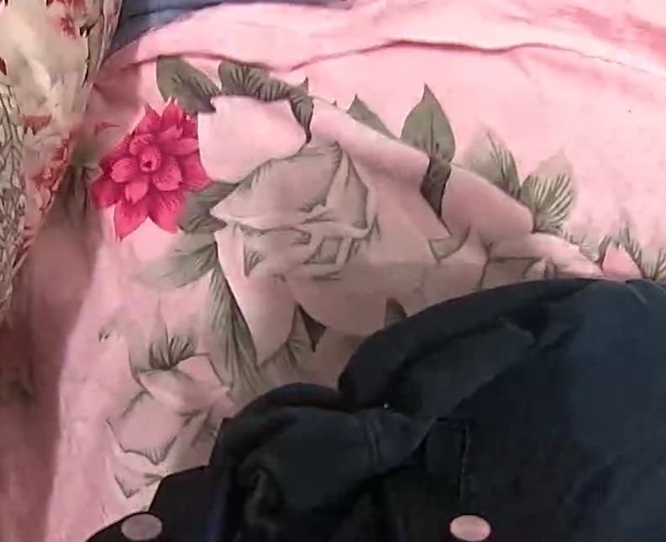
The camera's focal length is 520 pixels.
foreground pick, the spot at (233,329) vs the spot at (422,383) ... the spot at (422,383)
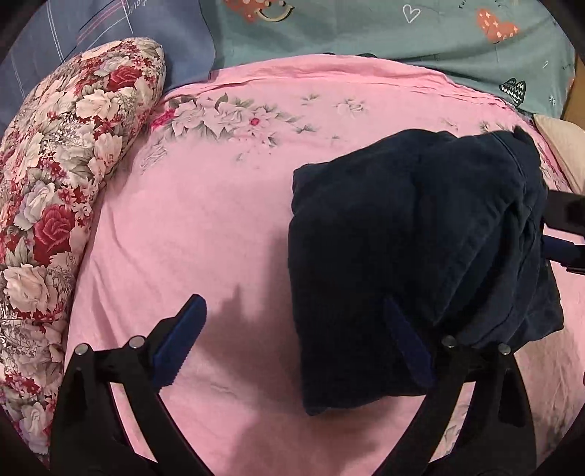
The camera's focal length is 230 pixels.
foreground pick, the spot at (447,117) vs the spot at (234,51) ... the spot at (447,117)
